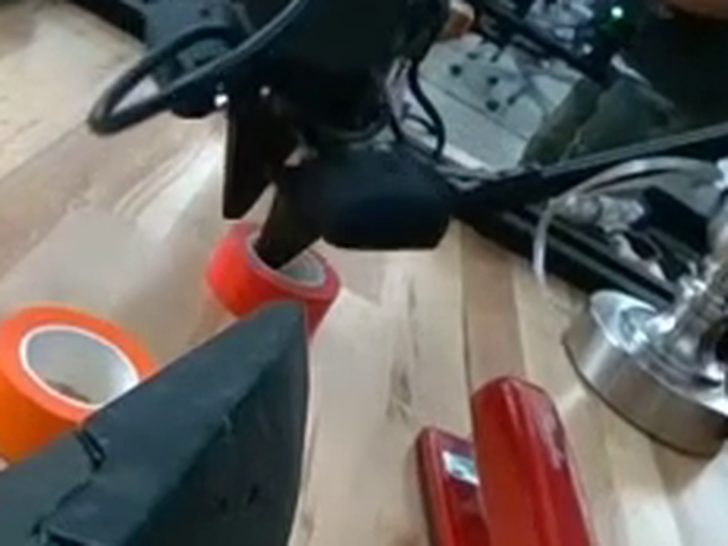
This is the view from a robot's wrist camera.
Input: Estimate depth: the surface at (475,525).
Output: 43.7 cm
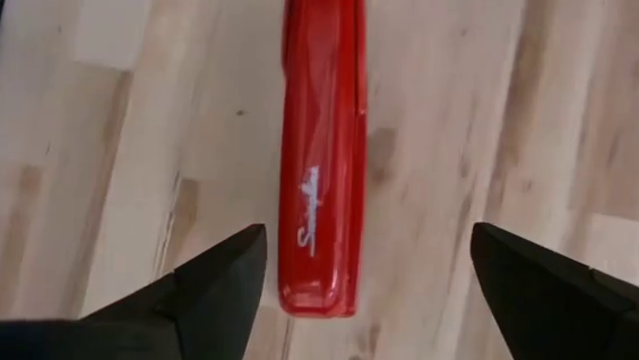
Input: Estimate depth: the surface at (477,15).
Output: 21.0 cm
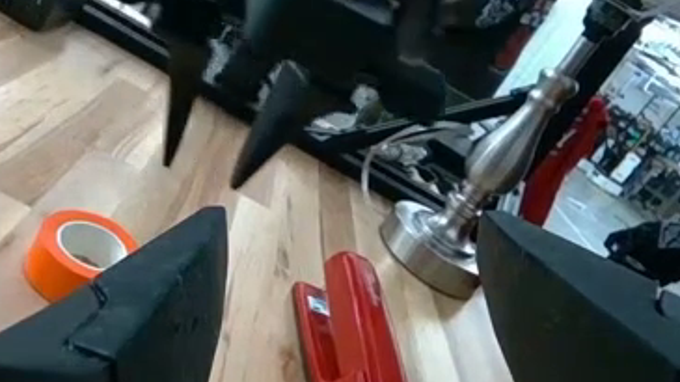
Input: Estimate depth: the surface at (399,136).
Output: 77.7 cm
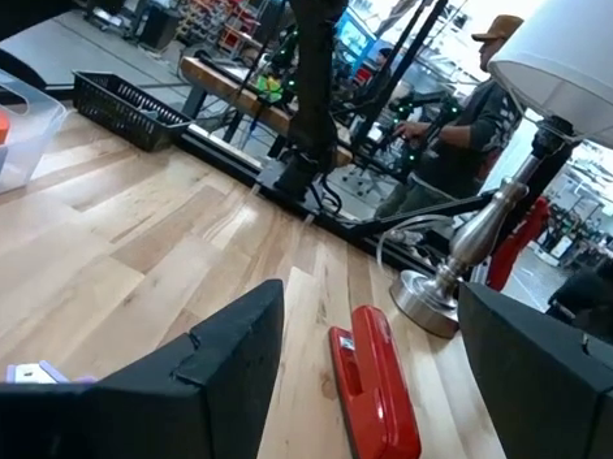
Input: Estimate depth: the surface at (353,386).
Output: 39.3 cm
